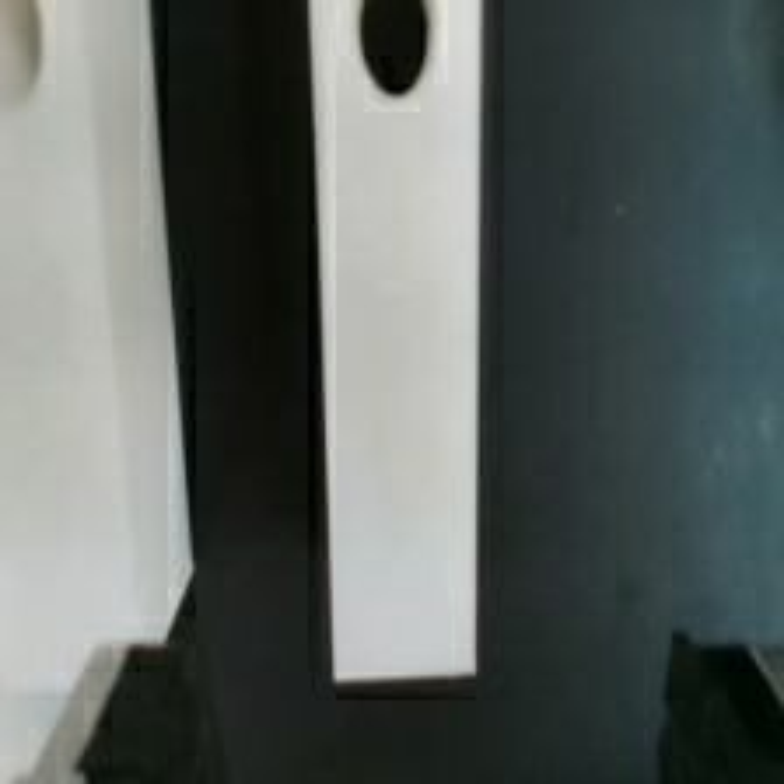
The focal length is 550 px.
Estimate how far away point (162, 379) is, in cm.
13.2
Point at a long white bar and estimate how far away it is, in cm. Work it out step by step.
Location: (393, 351)
Endpoints: (323, 344), (477, 344)
Apparent size = 477 − 323 = 154 px
True size ≈ 3.0 cm
Distance = focal length × true size / apparent size = 550 × 3.0 / 154 = 10.7 cm
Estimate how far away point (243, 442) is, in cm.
14.2
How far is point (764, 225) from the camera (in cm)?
13.8
